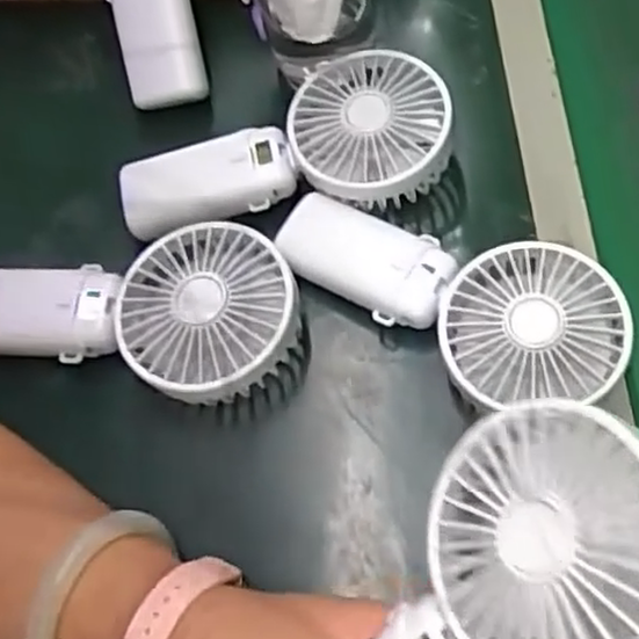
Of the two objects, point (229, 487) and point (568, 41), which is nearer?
point (229, 487)

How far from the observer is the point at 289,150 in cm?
44.1

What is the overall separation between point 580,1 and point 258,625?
2.777 ft

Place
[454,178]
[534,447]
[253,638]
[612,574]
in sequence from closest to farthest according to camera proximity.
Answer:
[612,574] → [534,447] → [253,638] → [454,178]

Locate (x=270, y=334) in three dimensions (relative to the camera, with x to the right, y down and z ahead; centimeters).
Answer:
(-2.3, 0.7, 39.3)

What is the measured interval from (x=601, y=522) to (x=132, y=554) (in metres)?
0.202

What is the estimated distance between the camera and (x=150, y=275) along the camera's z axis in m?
0.419

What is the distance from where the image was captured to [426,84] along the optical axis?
427 millimetres

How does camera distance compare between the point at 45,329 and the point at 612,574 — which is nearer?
the point at 612,574

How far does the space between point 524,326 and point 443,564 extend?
0.132m

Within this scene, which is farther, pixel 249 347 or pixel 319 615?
pixel 249 347

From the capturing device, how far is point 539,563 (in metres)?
0.257

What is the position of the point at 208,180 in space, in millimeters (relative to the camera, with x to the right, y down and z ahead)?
(-61, -76, 447)

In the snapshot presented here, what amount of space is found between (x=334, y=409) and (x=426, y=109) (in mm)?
166

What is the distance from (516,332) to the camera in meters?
0.376

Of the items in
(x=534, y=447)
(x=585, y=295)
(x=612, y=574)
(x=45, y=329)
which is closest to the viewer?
(x=612, y=574)

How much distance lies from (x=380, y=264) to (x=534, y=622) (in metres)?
0.201

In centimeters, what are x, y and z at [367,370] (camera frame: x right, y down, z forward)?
(2.6, 2.7, 43.8)

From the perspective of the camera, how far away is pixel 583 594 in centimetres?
24.7

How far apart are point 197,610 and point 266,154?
23.2 centimetres

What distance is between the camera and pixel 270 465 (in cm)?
43.4

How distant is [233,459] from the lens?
0.442 meters

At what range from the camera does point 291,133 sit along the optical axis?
44.1cm
